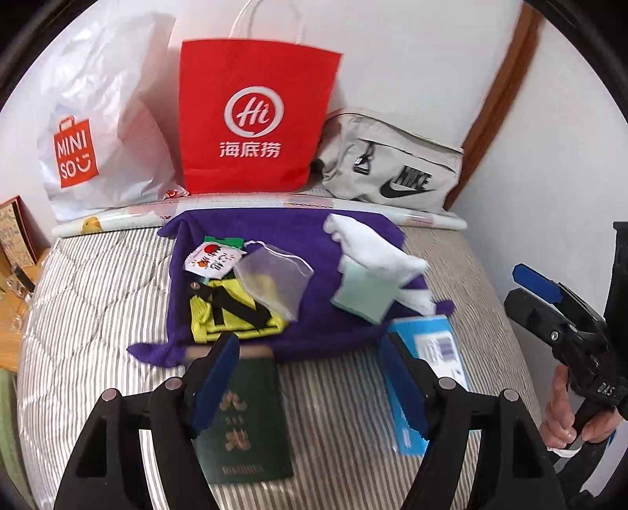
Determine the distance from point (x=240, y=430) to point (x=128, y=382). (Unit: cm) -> 15.2
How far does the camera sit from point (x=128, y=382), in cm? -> 18.9
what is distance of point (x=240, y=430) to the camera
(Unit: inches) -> 5.9
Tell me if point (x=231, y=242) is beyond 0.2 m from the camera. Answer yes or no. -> yes
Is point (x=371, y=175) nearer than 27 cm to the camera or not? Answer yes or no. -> no
